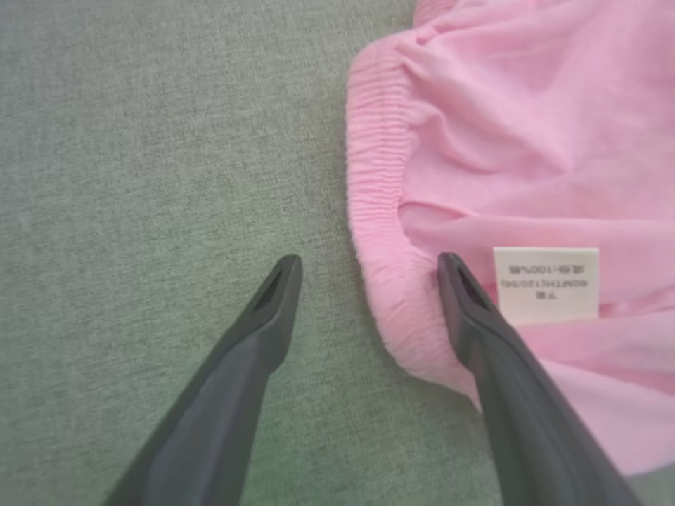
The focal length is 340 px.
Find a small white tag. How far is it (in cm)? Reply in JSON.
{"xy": [546, 276], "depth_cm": 9.5}
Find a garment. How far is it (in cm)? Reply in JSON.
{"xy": [571, 124], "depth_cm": 12.3}
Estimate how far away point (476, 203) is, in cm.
11.6
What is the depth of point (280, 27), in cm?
14.0
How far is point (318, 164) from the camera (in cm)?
12.4
